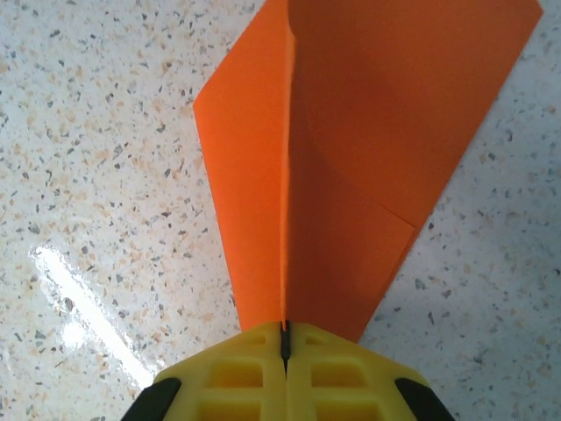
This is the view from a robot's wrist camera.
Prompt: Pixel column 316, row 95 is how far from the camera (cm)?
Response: 12.7 cm

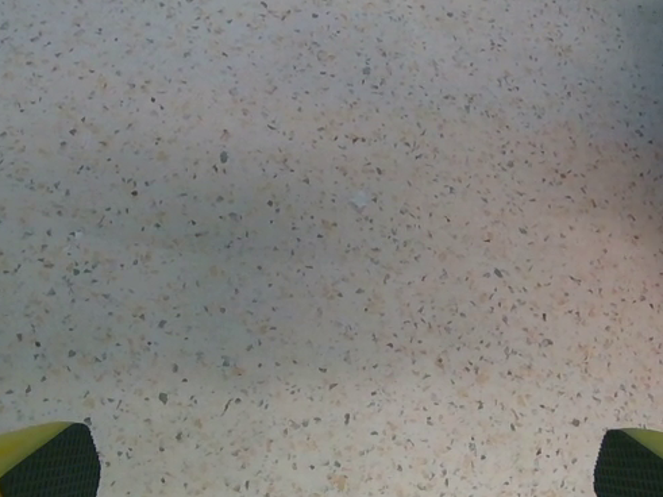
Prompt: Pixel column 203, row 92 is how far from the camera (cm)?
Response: 24.4 cm

